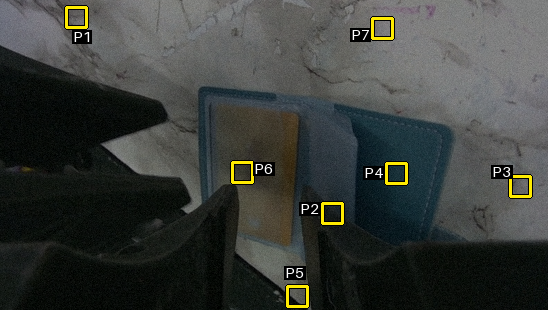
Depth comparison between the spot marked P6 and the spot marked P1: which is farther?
the spot marked P1
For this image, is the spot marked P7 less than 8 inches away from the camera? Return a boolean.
true
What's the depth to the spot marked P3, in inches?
approximately 5.1 inches
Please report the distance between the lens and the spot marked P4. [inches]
approximately 4.9 inches
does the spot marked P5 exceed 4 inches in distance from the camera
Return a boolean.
true
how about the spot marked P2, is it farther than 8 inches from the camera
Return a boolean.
false
